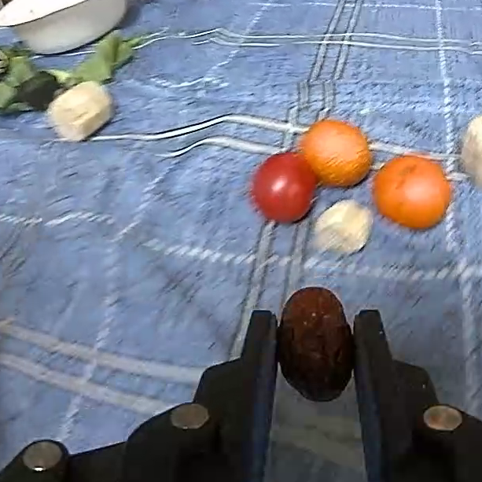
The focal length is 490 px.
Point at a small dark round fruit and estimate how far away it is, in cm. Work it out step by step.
Pixel: (314, 337)
Edge pixels: (310, 287), (319, 401)
Span in the image = sqrt((319 - 310)^2 + (401 - 287)^2) = 114 px
True span: about 2.9 cm
Distance = focal length * true span / span in the image = 490 * 2.9 / 114 = 12.5 cm
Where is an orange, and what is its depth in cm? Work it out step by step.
Pixel: (410, 188)
Edge pixels: (376, 175), (447, 205)
Span in the image = sqrt((447 - 376)^2 + (205 - 175)^2) = 77 px
True span: about 3.4 cm
Distance = focal length * true span / span in the image = 490 * 3.4 / 77 = 21.6 cm
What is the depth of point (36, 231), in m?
0.236
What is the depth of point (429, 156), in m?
0.251
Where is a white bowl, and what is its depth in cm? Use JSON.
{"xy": [70, 11], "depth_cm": 36.5}
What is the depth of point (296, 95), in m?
0.296
